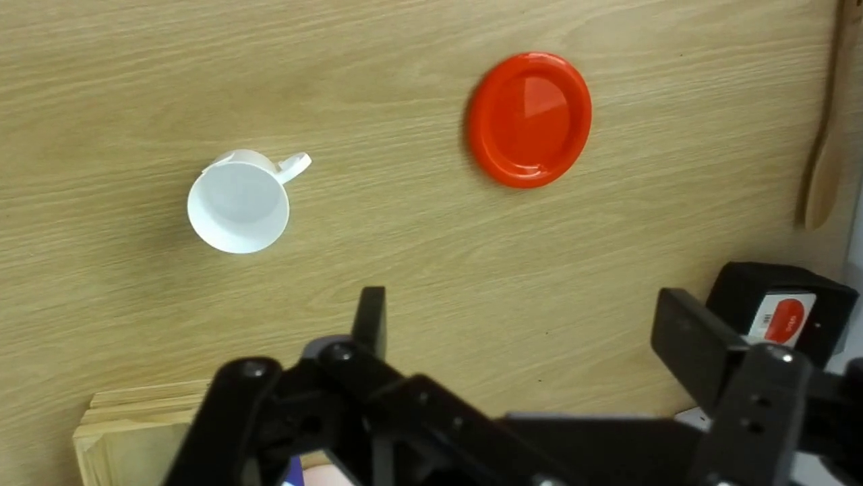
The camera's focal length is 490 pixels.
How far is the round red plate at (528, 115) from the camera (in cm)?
46.5
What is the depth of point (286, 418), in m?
0.110
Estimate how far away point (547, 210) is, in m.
0.537
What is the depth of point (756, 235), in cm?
64.2
